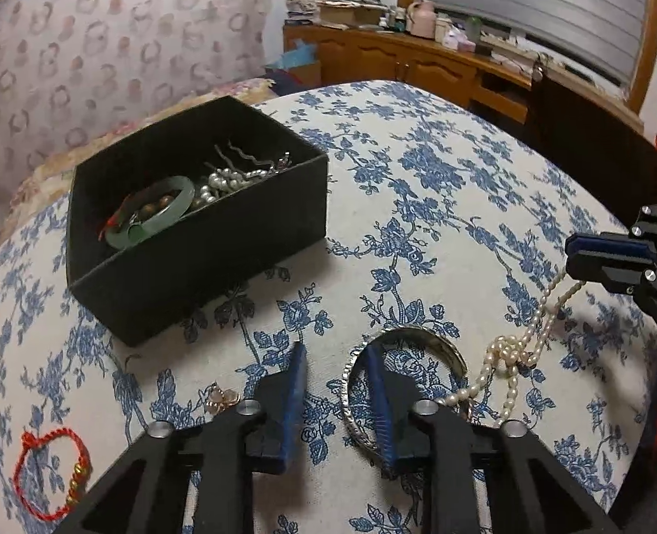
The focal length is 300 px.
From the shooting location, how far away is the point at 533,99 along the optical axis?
516 mm

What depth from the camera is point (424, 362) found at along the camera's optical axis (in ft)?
0.42

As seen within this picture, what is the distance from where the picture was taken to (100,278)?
0.09m

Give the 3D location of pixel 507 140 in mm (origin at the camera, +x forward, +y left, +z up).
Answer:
(286, -214, 156)

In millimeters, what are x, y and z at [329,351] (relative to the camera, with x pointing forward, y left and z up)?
(132, 0, -38)

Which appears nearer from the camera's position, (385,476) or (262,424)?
(262,424)

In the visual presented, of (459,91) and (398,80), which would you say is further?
(398,80)

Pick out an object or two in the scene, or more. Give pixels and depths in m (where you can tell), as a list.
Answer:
- table (434,191): 0.208 m
- bangle (449,350)
- small charm (220,395): 0.112 m
- red cord bracelet (49,480)

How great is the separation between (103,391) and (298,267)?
0.425ft

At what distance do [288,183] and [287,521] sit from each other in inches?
5.64

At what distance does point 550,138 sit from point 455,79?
727 millimetres

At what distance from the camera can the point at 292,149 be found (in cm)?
15.0

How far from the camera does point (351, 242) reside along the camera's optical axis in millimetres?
174

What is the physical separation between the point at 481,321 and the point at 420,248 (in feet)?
0.19

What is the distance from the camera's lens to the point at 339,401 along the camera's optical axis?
11.8cm

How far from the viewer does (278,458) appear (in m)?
0.06

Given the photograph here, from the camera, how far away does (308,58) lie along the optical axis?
1564 millimetres

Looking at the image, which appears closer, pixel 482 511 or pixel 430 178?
pixel 482 511
